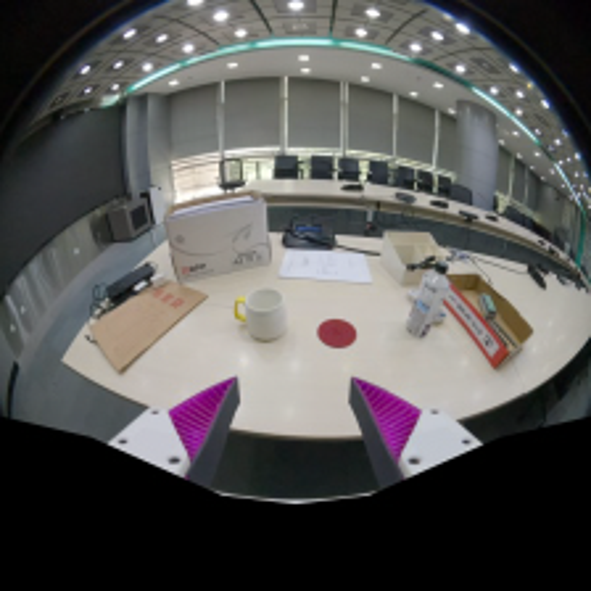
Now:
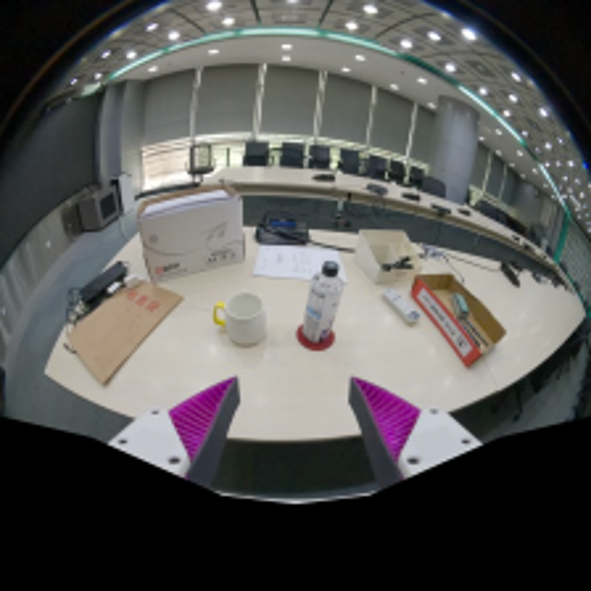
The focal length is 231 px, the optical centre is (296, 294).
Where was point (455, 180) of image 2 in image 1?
[481, 187]
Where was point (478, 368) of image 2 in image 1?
[505, 368]
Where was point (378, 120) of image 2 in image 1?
[403, 129]
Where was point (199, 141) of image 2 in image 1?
[228, 155]
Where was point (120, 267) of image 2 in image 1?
[147, 268]
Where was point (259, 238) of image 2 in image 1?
[286, 243]
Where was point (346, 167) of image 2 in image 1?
[376, 178]
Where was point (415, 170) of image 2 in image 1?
[442, 178]
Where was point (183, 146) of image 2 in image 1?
[213, 160]
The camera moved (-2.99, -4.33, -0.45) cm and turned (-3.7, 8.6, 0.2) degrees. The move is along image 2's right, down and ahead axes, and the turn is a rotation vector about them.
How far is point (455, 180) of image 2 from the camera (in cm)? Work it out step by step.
In image 1: (481, 187)
Lens distortion: too large to triangulate
Depth ≈ 338.1 cm
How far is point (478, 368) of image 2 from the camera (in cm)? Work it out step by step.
In image 1: (505, 368)
Lens distortion: too large to triangulate
Depth ≈ 47.7 cm
